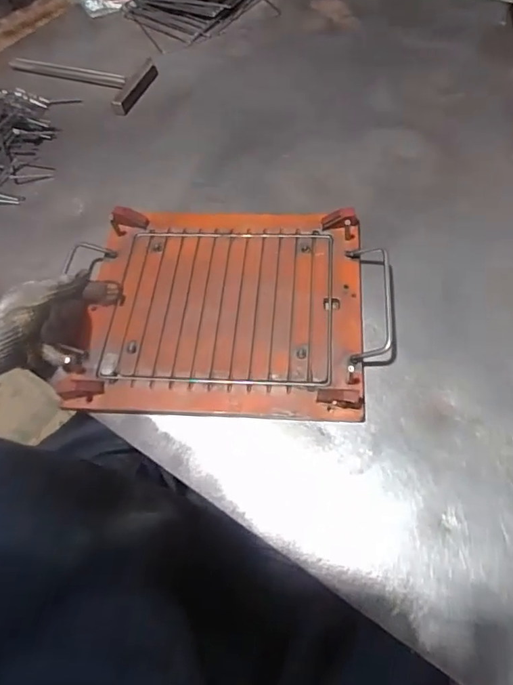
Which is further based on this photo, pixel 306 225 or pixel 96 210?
pixel 96 210

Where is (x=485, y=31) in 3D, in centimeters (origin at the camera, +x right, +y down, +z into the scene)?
(39.7, -53.3, 74.9)

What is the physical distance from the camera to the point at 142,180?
666 millimetres

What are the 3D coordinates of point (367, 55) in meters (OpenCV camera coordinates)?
(0.188, -0.485, 0.757)

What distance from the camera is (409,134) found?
0.667m

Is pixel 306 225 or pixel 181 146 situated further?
pixel 181 146

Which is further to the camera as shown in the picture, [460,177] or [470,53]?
[470,53]

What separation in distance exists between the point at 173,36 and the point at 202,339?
625 mm

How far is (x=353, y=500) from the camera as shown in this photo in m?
0.489

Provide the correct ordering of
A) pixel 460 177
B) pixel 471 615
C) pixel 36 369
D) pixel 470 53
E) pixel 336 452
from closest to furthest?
pixel 471 615, pixel 336 452, pixel 36 369, pixel 460 177, pixel 470 53

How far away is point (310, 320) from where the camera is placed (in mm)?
551

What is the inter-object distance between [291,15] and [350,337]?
67.7cm

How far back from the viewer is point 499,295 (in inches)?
21.26

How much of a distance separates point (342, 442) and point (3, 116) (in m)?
0.670

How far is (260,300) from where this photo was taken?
0.567 meters

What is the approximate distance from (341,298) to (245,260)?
0.124m

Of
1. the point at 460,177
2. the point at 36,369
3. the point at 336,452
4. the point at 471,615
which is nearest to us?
the point at 471,615

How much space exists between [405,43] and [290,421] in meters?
0.666

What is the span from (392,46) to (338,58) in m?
0.097

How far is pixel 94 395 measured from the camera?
0.544 m

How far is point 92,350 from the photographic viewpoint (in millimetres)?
563

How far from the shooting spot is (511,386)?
1.645 ft

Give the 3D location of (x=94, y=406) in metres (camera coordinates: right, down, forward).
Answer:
(-0.162, 0.057, 0.543)
